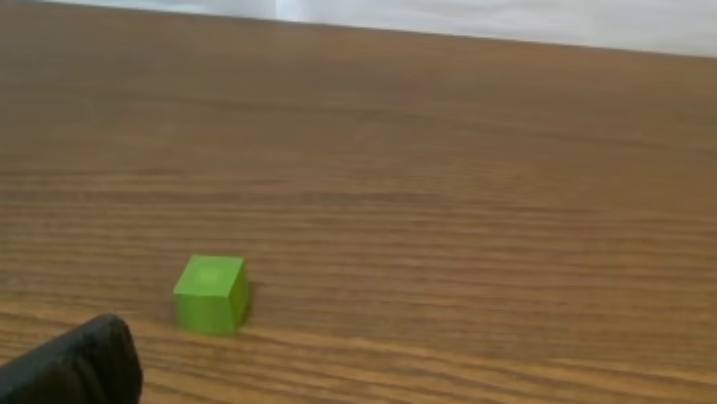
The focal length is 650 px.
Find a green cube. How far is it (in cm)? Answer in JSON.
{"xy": [211, 292], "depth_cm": 30.5}
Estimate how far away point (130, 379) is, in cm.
9.7
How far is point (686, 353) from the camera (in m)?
0.32
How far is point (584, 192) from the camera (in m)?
0.43
